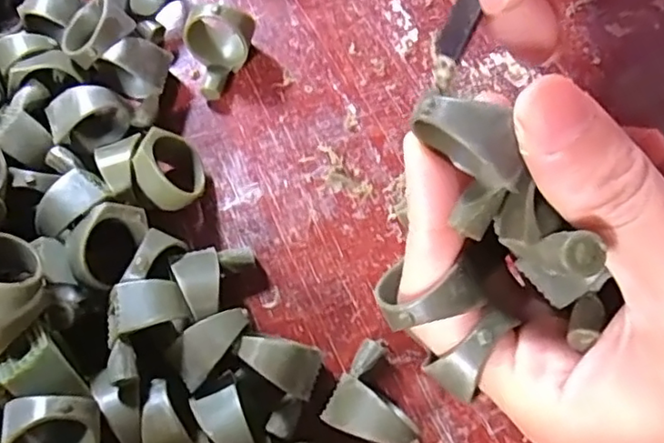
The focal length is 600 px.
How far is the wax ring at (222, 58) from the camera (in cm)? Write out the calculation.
Edges: (211, 4), (211, 103)
Physical span ≈ 3.6 cm
Apparent span = 103 - 4 = 99 px
Depth = focal length × physical span / apparent span = 600 × 3.6 / 99 = 21.8 cm
